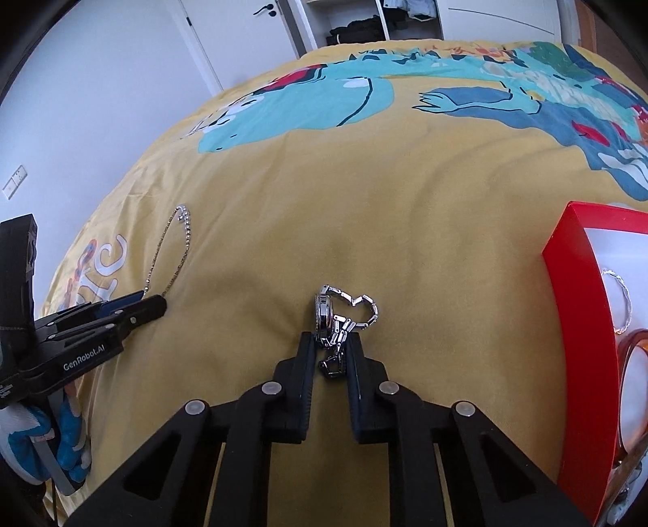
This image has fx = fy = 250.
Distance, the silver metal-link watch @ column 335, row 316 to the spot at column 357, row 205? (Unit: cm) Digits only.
7.1
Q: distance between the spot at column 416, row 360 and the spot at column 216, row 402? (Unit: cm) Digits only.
9.9
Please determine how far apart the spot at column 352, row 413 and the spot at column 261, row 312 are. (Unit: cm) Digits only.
7.6
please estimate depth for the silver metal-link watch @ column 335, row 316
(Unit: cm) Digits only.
11.5
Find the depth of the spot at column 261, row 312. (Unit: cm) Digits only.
12.8
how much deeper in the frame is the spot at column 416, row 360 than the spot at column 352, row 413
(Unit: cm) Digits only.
2.3
